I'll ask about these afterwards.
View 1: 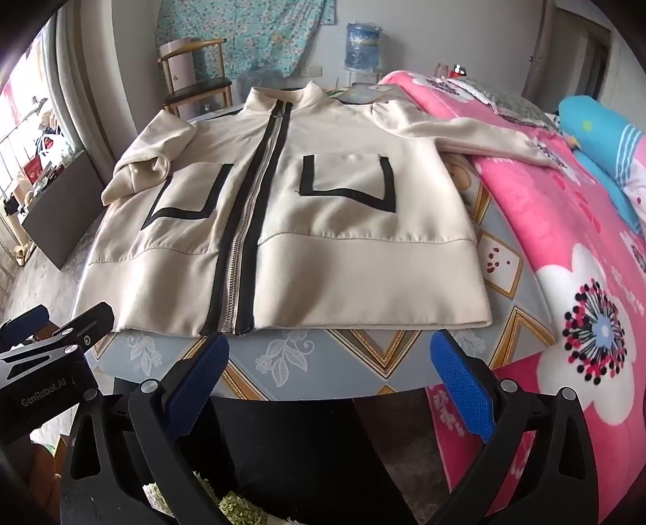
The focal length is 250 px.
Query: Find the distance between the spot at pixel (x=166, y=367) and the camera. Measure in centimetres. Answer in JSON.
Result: {"value_cm": 15.0}
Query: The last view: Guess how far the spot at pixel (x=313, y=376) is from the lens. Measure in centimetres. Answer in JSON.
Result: {"value_cm": 15.9}
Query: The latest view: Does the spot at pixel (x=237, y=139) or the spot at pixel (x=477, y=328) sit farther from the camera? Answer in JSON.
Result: {"value": "spot at pixel (x=237, y=139)"}
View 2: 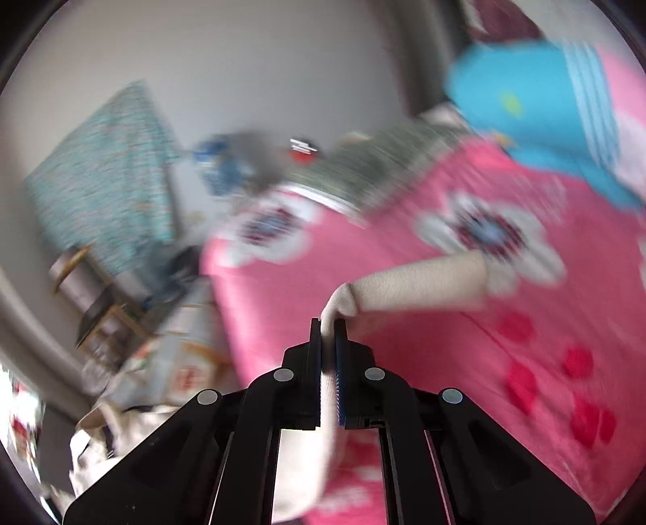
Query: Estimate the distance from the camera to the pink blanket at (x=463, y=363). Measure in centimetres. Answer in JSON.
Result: {"value_cm": 20.3}
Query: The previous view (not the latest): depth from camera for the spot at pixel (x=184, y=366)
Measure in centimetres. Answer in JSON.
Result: {"value_cm": 6.8}
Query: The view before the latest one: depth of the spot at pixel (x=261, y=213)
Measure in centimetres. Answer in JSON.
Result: {"value_cm": 22.9}
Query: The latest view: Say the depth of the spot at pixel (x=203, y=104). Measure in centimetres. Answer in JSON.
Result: {"value_cm": 124.7}
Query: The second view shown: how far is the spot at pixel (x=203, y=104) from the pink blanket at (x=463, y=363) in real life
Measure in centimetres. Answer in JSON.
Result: {"value_cm": 184.5}
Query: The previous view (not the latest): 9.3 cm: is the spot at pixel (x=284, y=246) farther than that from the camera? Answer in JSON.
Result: {"value": true}
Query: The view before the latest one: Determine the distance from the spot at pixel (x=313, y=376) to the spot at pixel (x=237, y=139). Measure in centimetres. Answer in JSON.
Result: {"value_cm": 33.7}
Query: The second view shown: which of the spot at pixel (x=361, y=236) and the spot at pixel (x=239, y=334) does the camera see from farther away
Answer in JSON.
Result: {"value": "spot at pixel (x=361, y=236)"}
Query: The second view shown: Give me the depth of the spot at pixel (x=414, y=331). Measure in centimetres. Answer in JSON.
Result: {"value_cm": 24.9}
